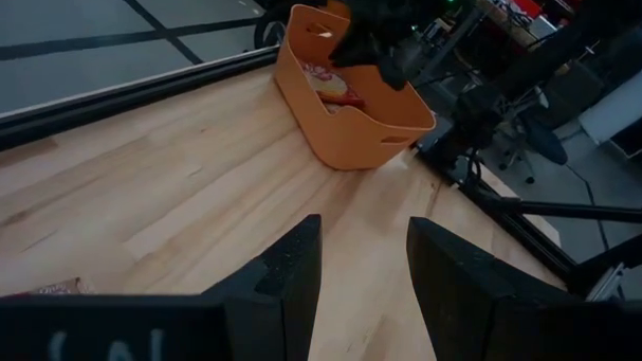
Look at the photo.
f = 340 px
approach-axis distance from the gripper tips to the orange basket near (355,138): 36cm.
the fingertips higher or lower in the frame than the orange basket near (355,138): Lower.
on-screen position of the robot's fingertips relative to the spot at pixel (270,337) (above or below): Above.
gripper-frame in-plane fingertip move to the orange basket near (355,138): Right by 1cm, down by 6cm.
